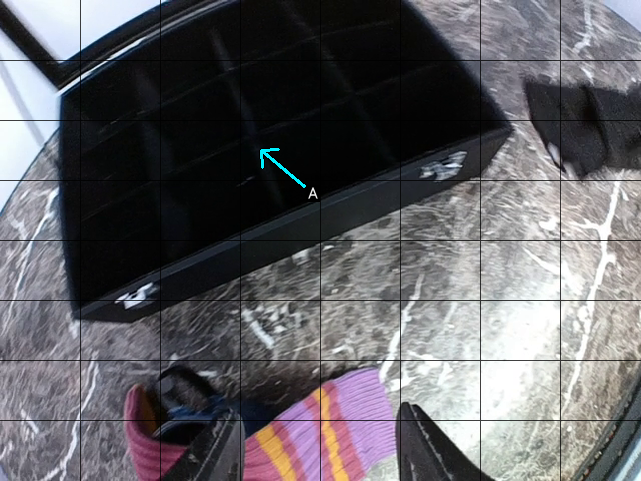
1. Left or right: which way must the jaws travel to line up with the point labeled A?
left
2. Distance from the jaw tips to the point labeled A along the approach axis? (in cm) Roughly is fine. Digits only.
20
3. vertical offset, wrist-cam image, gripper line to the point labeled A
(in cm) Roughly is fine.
5 up
